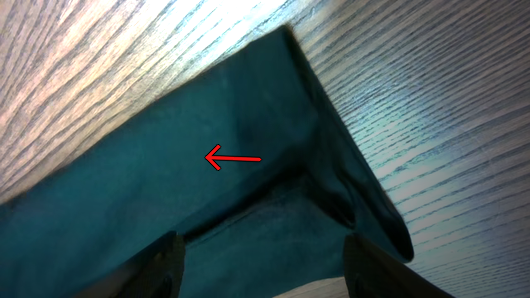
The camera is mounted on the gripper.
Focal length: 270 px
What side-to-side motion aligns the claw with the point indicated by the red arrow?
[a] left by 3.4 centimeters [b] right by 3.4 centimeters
a
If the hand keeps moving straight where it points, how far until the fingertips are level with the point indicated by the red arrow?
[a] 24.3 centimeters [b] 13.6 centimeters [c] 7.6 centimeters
c
